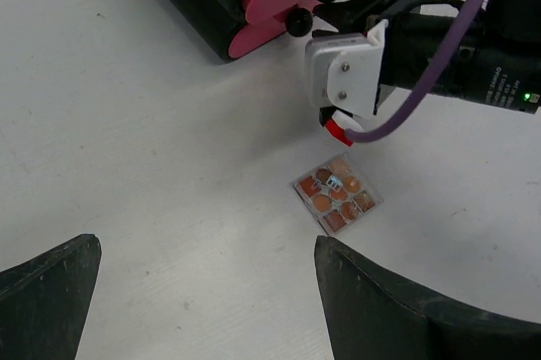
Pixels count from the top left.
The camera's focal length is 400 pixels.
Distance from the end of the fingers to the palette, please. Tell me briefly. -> The separation between the fingertips and the palette measures 11 in.
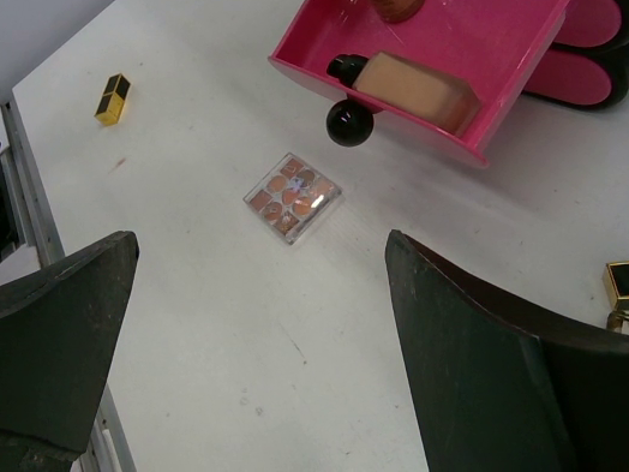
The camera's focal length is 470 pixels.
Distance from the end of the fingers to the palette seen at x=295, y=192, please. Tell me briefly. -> The separation between the fingertips and the palette seen at x=295, y=192 measures 11 in.
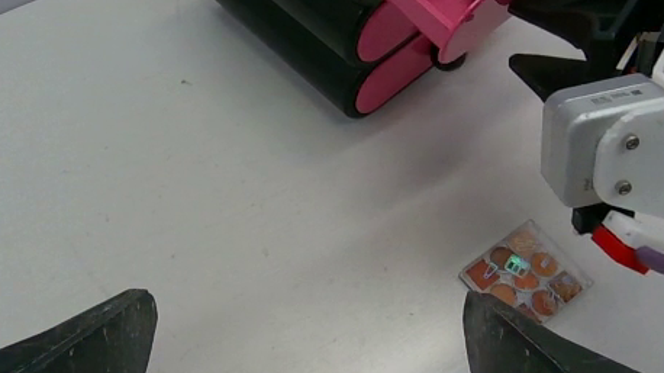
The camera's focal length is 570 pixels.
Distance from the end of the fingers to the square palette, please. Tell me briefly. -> The separation between the fingertips and the square palette measures 12 in.
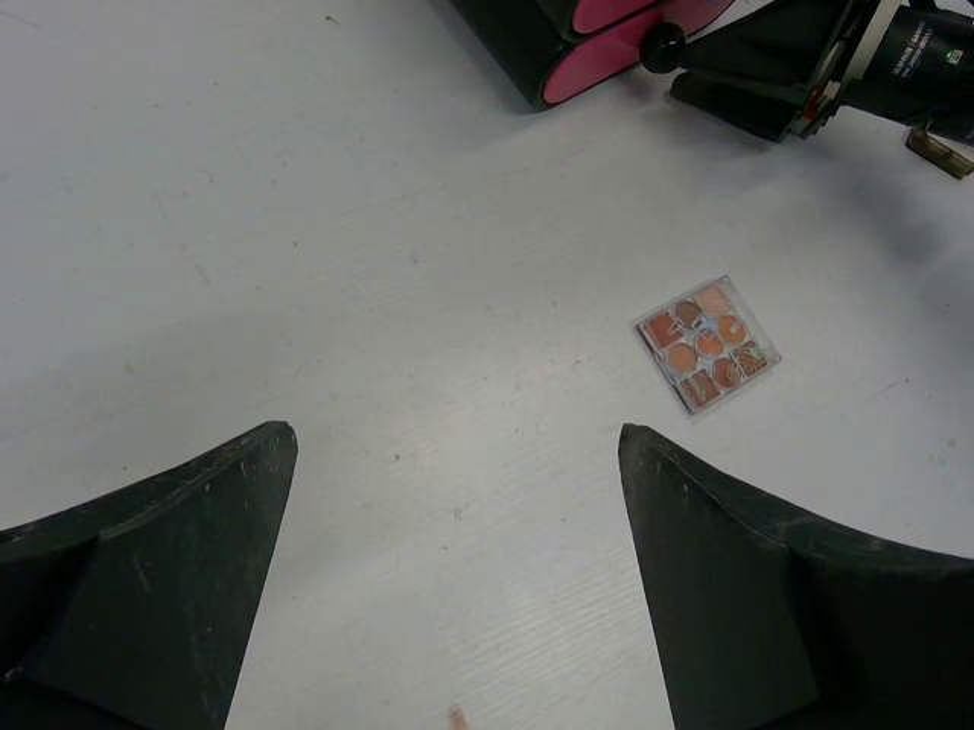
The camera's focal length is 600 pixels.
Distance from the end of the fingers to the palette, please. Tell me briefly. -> The separation between the fingertips and the palette measures 11 in.
